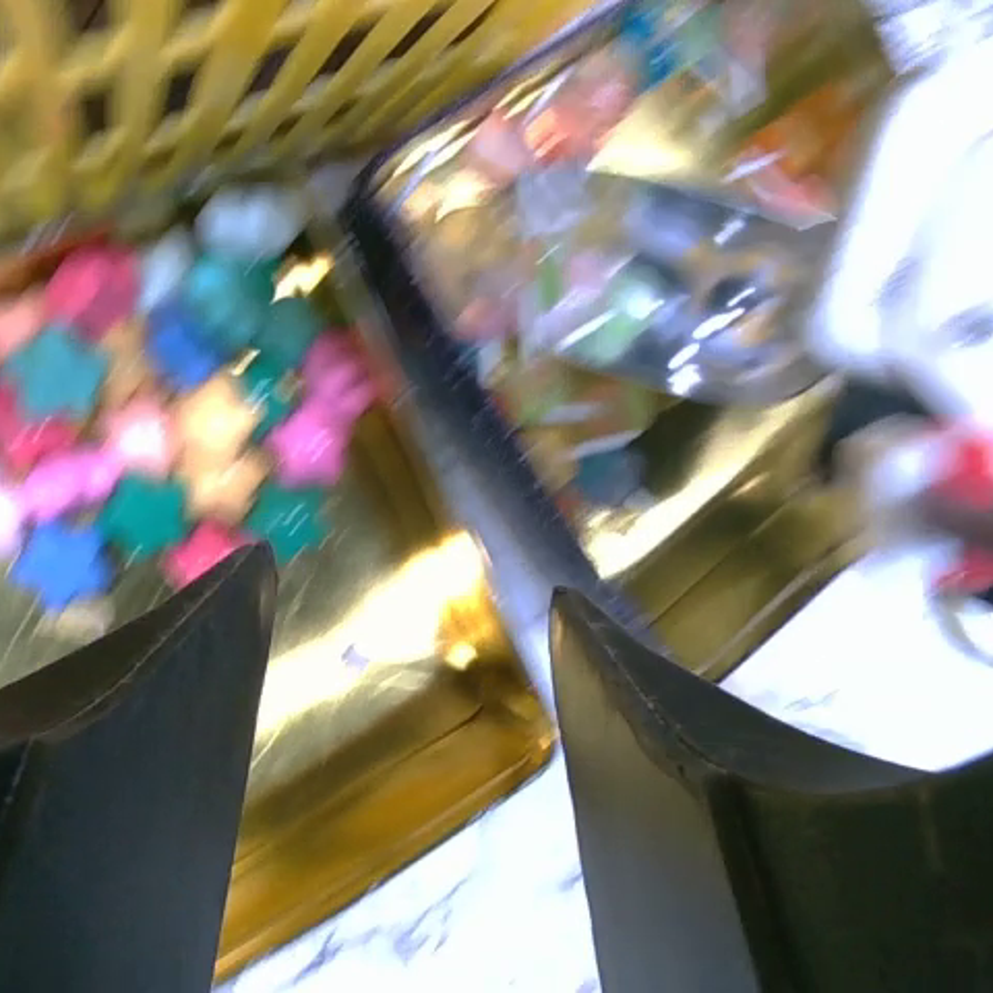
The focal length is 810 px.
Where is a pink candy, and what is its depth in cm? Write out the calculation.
Position in the image: (77, 476)
Edges: (21, 498), (119, 463)
Apparent size = sqrt((119 - 21)^2 + (498 - 463)^2) = 104 px
Actual size ≈ 2.5 cm
Depth = focal length * actual size / apparent size = 810 * 2.5 / 104 = 19.5 cm
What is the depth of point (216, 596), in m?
0.124
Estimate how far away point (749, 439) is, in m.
0.285
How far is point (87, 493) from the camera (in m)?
0.201
